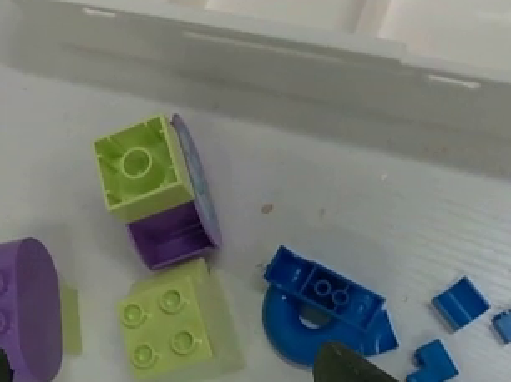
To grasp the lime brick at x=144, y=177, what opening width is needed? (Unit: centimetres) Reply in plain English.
roughly 3.4 cm
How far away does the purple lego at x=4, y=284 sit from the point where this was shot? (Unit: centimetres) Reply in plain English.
Roughly 26.3 cm.
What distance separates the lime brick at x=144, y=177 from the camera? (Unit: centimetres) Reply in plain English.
Close to 25.5 cm.
